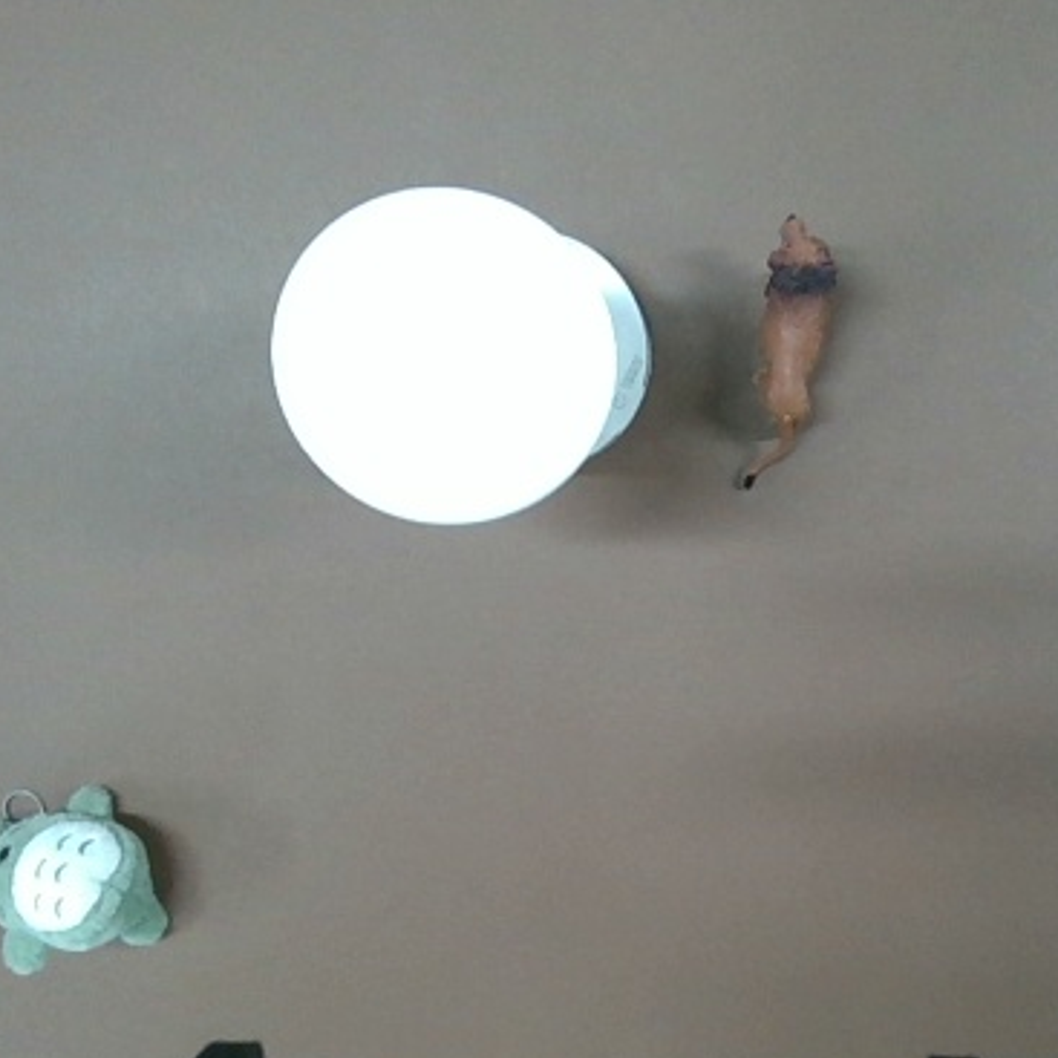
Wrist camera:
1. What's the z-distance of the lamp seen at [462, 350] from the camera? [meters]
Roughly 0.377 m from the viewpoint.
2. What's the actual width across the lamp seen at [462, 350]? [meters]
It's about 0.114 m across.
